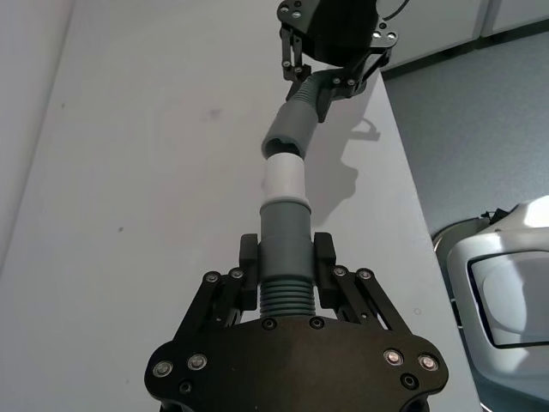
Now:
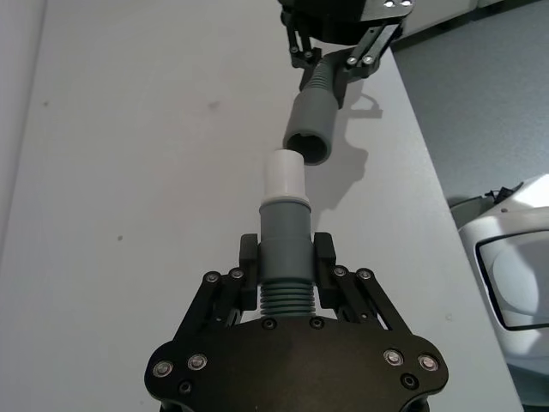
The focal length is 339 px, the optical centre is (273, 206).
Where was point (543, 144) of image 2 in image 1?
[541, 170]
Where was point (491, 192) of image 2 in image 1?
[487, 213]
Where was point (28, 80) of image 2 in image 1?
[50, 84]
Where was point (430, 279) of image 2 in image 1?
[399, 274]
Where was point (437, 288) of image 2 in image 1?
[405, 283]
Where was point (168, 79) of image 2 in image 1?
[175, 87]
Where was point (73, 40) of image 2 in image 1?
[93, 50]
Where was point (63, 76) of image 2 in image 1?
[81, 82]
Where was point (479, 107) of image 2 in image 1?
[480, 131]
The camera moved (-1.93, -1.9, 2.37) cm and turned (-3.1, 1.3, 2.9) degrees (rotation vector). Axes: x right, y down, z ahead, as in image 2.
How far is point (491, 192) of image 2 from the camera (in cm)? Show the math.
In image 1: (487, 213)
Lens distortion: small
Without the rotation = (487, 213) rotated by (3.1, -1.3, -2.9) degrees = (476, 184)
Disparity in x = 476 − 491 = -15 px
Pixels from centre = 476 − 273 = 203 px
Depth = (focal length × move right − pixels from centre × move ahead) / disparity = (339 × (-1.93) − 203 × 2.37) / (-15) = (-654.27 − 481.11) / (-15) = -1135.38 / (-15) = 75.7 cm
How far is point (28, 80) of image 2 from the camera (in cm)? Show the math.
In image 1: (50, 84)
Lens distortion: small
Without the rotation = (50, 84) rotated by (3.1, -1.3, -2.9) degrees = (27, 73)
Disparity in y = 73 − 80 = -7 px, too small to triangulate
Depth by eye ≈ 46.2 cm
